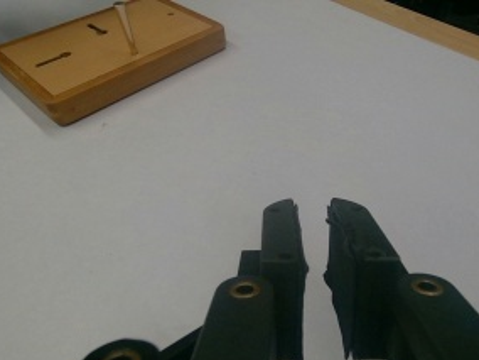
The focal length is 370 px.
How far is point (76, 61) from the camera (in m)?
0.294
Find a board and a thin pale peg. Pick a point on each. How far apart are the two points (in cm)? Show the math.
Board: at (108, 51), depth ≈ 30.3 cm
Thin pale peg: at (125, 24), depth ≈ 28.3 cm
Difference across the image ≈ 2.6 cm
Depth difference = 30.3 - 28.3 = 2.0 cm
Distance = sqrt(difference across the image^2 + depth difference^2) = sqrt(2.6^2 + 2.0^2) = 3.3 cm
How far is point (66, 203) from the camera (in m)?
0.226
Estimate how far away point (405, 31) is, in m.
0.397
